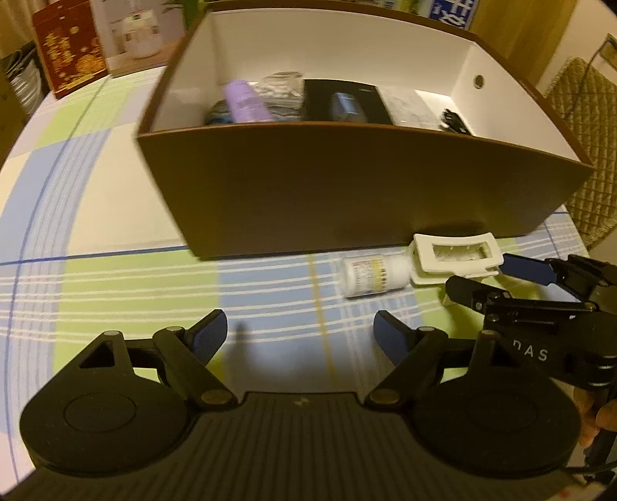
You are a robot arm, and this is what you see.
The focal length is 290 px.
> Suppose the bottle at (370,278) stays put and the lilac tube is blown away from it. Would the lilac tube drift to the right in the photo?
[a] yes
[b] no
[b]
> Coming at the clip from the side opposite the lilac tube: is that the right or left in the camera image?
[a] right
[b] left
[a]
